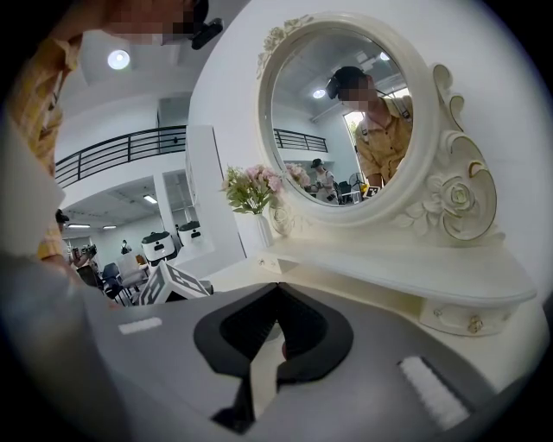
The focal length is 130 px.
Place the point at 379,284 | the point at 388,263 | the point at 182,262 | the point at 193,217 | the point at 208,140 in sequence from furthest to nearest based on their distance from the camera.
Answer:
the point at 193,217
the point at 208,140
the point at 182,262
the point at 388,263
the point at 379,284

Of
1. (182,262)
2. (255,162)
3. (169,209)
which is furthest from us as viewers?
(169,209)

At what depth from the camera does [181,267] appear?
2.769 feet

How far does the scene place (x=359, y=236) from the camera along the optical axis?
0.283m

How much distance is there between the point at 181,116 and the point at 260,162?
14.217 feet

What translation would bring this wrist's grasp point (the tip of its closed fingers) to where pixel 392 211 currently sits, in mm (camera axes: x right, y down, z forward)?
(230, -65, 100)

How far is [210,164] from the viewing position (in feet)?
3.310

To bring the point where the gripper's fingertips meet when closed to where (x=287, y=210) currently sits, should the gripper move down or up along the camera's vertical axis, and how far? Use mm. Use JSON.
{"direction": "up", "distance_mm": 83}

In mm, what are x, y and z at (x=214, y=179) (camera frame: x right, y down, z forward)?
(-551, -331, 1032)

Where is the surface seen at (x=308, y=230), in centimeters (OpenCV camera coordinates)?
(9.8, 4.2, 42.5)

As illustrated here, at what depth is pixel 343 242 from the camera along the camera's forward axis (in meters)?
0.326

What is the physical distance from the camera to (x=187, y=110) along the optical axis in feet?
8.772

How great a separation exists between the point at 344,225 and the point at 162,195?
329.6 centimetres

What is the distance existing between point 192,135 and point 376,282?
1447mm

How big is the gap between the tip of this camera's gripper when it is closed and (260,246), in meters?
0.373

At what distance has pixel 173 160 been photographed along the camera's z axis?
233.5cm

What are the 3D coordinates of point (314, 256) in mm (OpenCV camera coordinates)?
(86, 94, 304)

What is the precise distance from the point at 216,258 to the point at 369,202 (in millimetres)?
1121

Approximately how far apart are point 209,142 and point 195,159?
0.710ft

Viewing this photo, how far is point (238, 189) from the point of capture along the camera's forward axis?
448mm

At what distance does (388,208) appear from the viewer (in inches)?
8.28

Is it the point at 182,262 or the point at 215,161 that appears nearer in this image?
the point at 182,262

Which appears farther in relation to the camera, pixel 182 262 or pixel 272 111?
pixel 182 262

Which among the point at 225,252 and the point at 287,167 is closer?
the point at 287,167

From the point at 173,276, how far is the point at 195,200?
157.2 cm

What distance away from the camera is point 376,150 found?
22.2cm

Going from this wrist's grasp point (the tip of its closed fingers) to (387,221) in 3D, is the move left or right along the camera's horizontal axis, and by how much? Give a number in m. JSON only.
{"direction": "right", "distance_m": 0.232}
